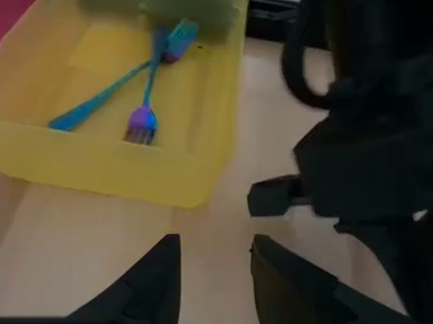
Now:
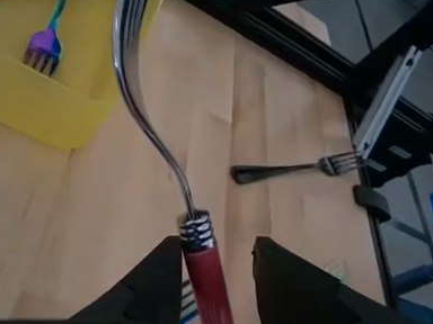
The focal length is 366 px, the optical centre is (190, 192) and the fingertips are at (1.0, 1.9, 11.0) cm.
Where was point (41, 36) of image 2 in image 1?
[137, 113]
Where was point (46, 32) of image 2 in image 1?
[142, 108]
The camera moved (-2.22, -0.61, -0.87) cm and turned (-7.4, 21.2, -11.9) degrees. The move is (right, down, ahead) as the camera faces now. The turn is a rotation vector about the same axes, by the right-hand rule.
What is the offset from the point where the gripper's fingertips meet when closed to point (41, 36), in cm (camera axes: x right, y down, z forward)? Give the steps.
In image 1: (137, 113)
Lens distortion: small
With the camera's turn undone = (137, 113) rotated by (7.4, -21.2, 11.9) degrees = (6, 21)
Disparity in x = 6 − 41 = -35 px
Pixels from centre = 6 − 190 = -184 px
Depth = (focal length × move right − pixels from centre × move ahead) ÷ disparity = (366 × (-2.22) − (-184) × (-0.87)) ÷ (-35) = (-812.52 − 160.08) ÷ (-35) = -972.6 ÷ (-35) = 27.8 cm
Right of the camera ≈ -11.5 cm
Down from the camera ≈ -12.0 cm
Offset = (right, down, depth) − fingertips = (-11.5, -12.0, 27.8) − (1.0, 1.9, 11.0) = (-12.5, -13.9, 16.8) cm
Between the fingers? no
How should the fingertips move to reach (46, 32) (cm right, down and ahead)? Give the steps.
In image 1: (142, 108)
Lens distortion: small
With the camera's turn undone = (142, 108) rotated by (7.4, -21.2, 11.9) degrees = (13, 17)
Disparity in x = 13 − 46 = -33 px
Pixels from centre = 13 − 190 = -177 px
Depth = (focal length × move right − pixels from centre × move ahead) ÷ disparity = (366 × (-2.22) − (-177) × (-0.87)) ÷ (-33) = (-812.52 − 153.99) ÷ (-33) = -966.51 ÷ (-33) = 29.3 cm
Right of the camera ≈ -11.6 cm
Down from the camera ≈ -13.0 cm
Offset = (right, down, depth) − fingertips = (-11.6, -13.0, 29.3) − (1.0, 1.9, 11.0) = (-12.6, -14.9, 18.3) cm
Between the fingers? no
